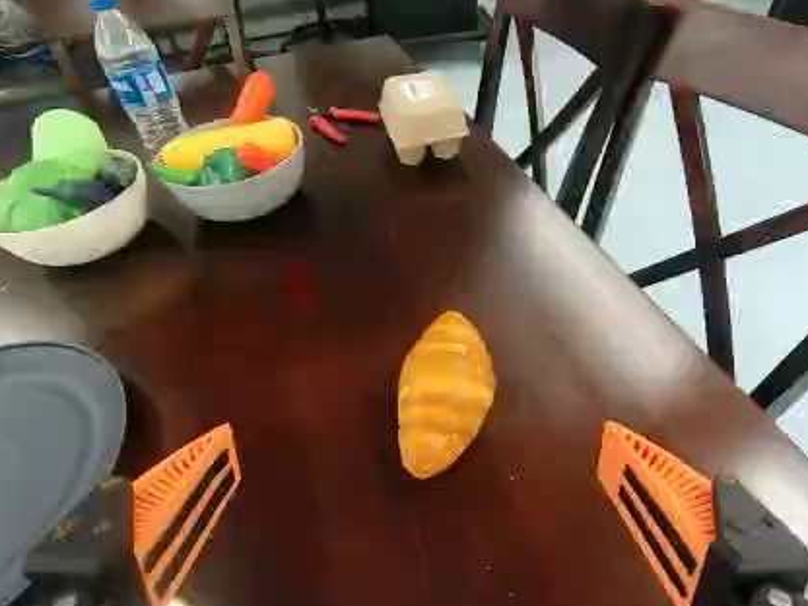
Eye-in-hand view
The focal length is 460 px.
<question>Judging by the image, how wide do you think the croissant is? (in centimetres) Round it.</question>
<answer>7 cm</answer>
